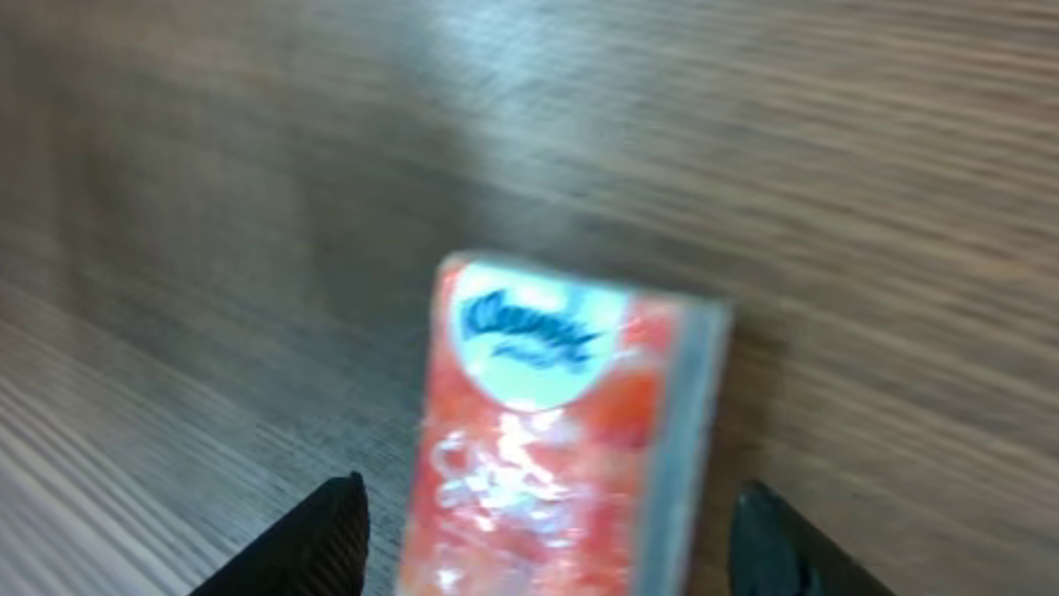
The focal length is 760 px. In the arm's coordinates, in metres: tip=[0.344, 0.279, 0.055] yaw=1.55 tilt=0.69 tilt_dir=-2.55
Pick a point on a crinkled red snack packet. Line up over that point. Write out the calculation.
Crinkled red snack packet: pixel (571, 357)
Going straight down, the gripper lands at: (640, 467)
Offset right in the picture ≈ -0.012 m
Offset up in the picture ≈ 0.018 m
Picture right, in the arm's axes = (cos(yaw), sin(yaw)) = (cos(1.55), sin(1.55)) = (0.021, 1.000)
Picture up, in the arm's axes = (-sin(yaw), cos(yaw)) = (-1.000, 0.021)
Move = offset right × picture right + offset up × picture up = -0.012 × (0.021, 1.000) + 0.018 × (-1.000, 0.021) = (-0.018, -0.012) m
Target = tip + move = (0.344, 0.279) + (-0.018, -0.012) = (0.326, 0.267) m
Length of the move = √((-0.018)² + (-0.012)²) = 0.022 m
Lined up before the move (within 0.02 m)? 0.022 ≥ 0.02, so no
